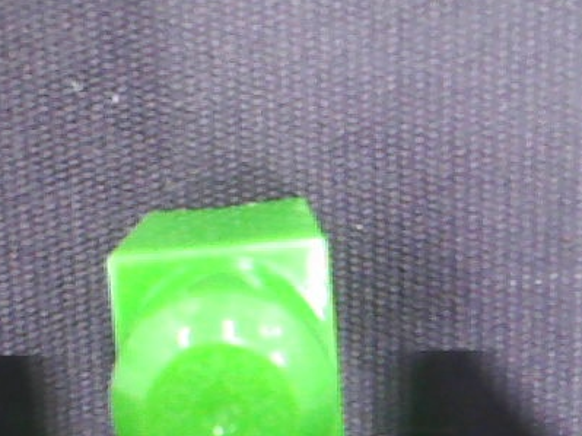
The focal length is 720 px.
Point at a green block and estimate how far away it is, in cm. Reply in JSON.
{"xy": [225, 391], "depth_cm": 8.2}
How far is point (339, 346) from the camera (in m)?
0.12
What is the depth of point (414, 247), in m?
0.12
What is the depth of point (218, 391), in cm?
8.2
